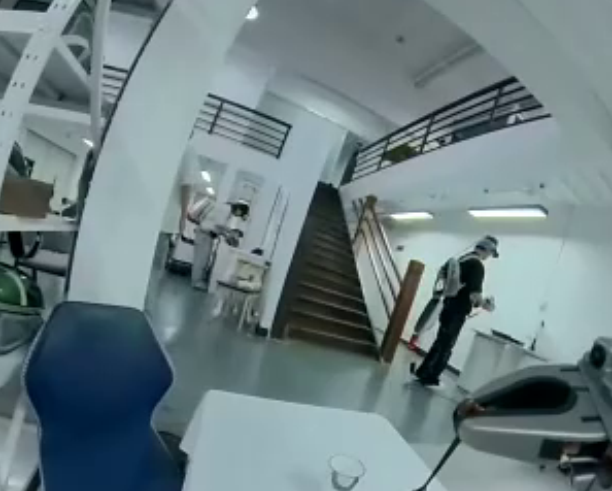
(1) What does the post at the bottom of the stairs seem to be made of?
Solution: It seems to be made of brown wood.
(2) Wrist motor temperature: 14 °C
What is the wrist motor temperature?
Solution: 14 °C
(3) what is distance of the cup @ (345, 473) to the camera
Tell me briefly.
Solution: Depth: 0.49 meters.
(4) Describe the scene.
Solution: This is a tilted view of a white indoor space with a staircase leading to an upper level with dark railings. A blue chair and a white table are in the foreground, with shelving on the left. Two people wearing headgear stand further back, one in dark clothes and one in light clothes.
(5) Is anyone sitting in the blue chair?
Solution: No, it's empty.
